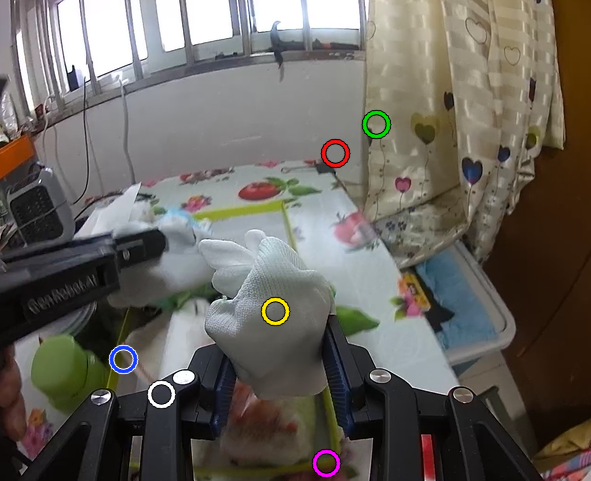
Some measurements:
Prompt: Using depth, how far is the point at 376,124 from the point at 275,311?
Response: 24.2 inches

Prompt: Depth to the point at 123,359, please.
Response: 6.8 inches

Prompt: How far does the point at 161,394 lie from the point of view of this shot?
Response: 2.5 inches

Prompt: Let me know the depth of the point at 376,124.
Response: 23.4 inches

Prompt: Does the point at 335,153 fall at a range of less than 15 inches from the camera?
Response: no

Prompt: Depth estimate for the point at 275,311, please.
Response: 3.5 inches

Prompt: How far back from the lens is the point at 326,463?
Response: 4.5 inches

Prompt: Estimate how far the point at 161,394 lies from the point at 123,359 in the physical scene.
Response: 6.0 inches

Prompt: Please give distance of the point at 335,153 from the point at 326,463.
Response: 26.7 inches

